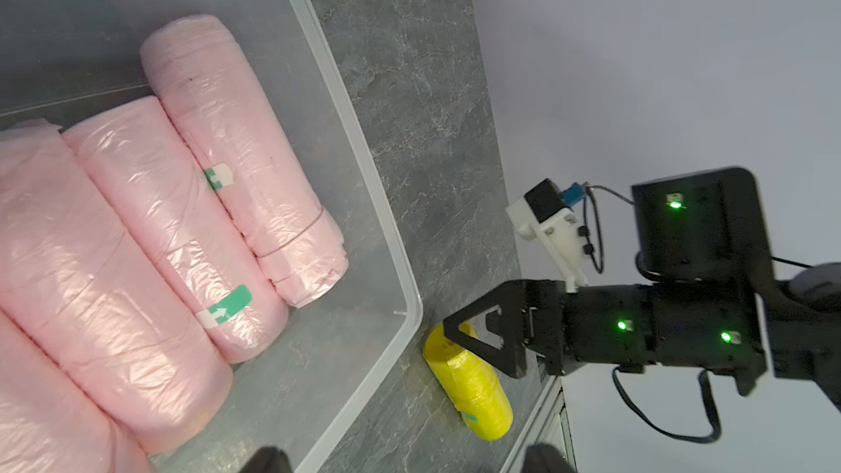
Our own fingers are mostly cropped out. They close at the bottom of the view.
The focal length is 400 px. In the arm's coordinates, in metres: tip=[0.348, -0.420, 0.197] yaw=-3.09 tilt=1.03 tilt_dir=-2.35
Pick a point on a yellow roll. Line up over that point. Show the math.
Yellow roll: at (467, 377)
Where the gripper would land: (172, 392)
Gap right in the picture ≈ 0.268 m
Gap up in the picture ≈ -0.029 m (as if seen from straight overhead; perspective puts the point's pixel above the landing spot)
Picture right, in the arm's axes = (cos(yaw), sin(yaw)) = (cos(-3.09), sin(-3.09)) = (-0.999, -0.052)
Picture up, in the arm's axes = (-sin(yaw), cos(yaw)) = (0.052, -0.999)
Move = gap right × picture right + gap up × picture up = 0.268 × (-0.999, -0.052) + (-0.029) × (0.052, -0.999) = (-0.269, 0.015) m
New position = tip + move = (0.348, -0.420) + (-0.269, 0.015) = (0.079, -0.405) m
Length of the move = √((-0.269)² + 0.015²) = 0.269 m
Lined up already (within 0.02 m)? 0.269 ≥ 0.02, so no
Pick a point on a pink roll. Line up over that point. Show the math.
Pink roll: at (141, 166)
Where the gripper would land: (172, 392)
Gap right in the picture ≈ -0.019 m
Gap up in the picture ≈ 0.091 m
Picture right, in the arm's axes = (cos(yaw), sin(yaw)) = (cos(-3.09), sin(-3.09)) = (-0.999, -0.052)
Picture up, in the arm's axes = (-sin(yaw), cos(yaw)) = (0.052, -0.999)
Move = gap right × picture right + gap up × picture up = -0.019 × (-0.999, -0.052) + 0.091 × (0.052, -0.999) = (0.024, -0.090) m
New position = tip + move = (0.348, -0.420) + (0.024, -0.090) = (0.372, -0.510) m
Length of the move = √(0.024² + (-0.090)²) = 0.093 m
Lined up already (within 0.02 m)? 0.093 ≥ 0.02, so no
